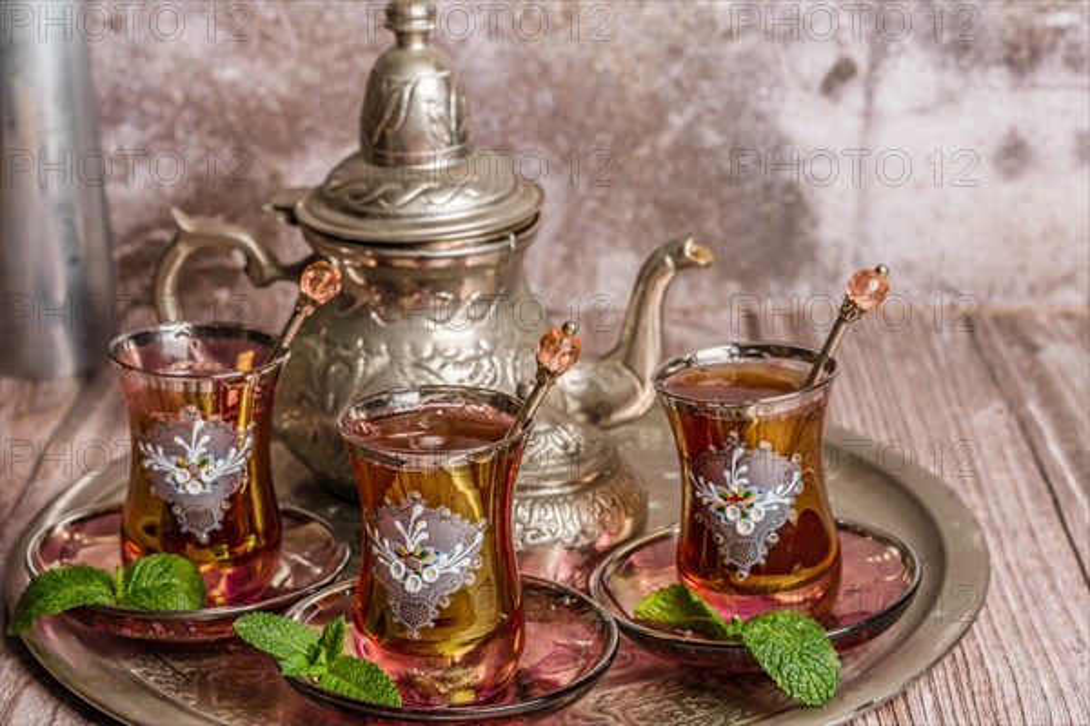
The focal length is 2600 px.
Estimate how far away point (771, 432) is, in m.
0.79
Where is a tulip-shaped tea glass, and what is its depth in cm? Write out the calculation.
Pixel: (438, 539)
Edge pixels: (427, 387), (449, 703)
Size in the image = sqrt((449 - 427)^2 + (703 - 387)^2) = 317 px
Real size: about 9.3 cm
Depth = focal length * real size / size in the image = 2600 * 9.3 / 317 = 76.3 cm
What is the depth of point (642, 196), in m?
1.16
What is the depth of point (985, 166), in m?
1.15
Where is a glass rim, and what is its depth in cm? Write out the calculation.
Pixel: (415, 403)
Edge pixels: (336, 420), (531, 420)
Size in the image = 531 - 336 = 195 px
Real size: about 5.8 cm
Depth = focal length * real size / size in the image = 2600 * 5.8 / 195 = 77.3 cm
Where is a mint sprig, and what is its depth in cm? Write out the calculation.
Pixel: (762, 637)
Edge pixels: (647, 596), (838, 674)
Size in the image = sqrt((838 - 647)^2 + (674 - 596)^2) = 206 px
Real size: about 6.1 cm
Depth = focal length * real size / size in the image = 2600 * 6.1 / 206 = 77.0 cm
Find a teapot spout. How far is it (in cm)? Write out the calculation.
Pixel: (634, 347)
Edge pixels: (589, 421), (691, 236)
Size in the image = sqrt((691 - 589)^2 + (421 - 236)^2) = 211 px
Real size: about 7.5 cm
Depth = focal length * real size / size in the image = 2600 * 7.5 / 211 = 92.4 cm
